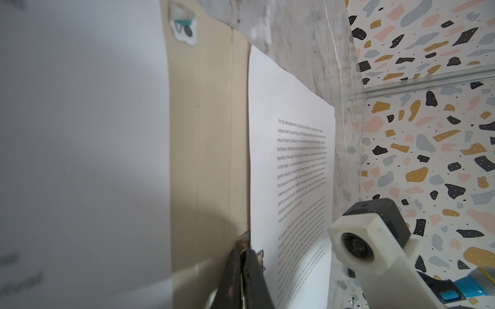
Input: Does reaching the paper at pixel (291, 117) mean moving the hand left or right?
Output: Right.
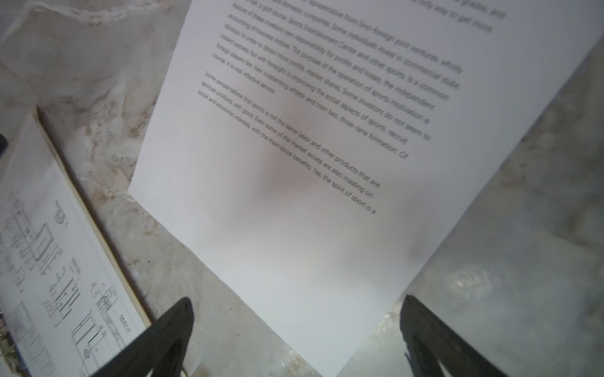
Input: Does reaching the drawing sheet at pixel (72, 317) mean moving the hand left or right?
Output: Left.
